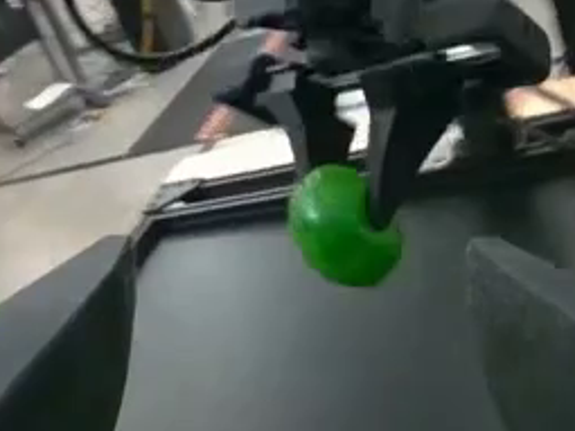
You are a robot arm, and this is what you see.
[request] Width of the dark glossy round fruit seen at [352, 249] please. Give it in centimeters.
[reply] 3.7
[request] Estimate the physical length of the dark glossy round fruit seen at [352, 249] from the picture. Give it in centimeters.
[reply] 6.4
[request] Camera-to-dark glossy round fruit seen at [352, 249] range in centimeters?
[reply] 36.2
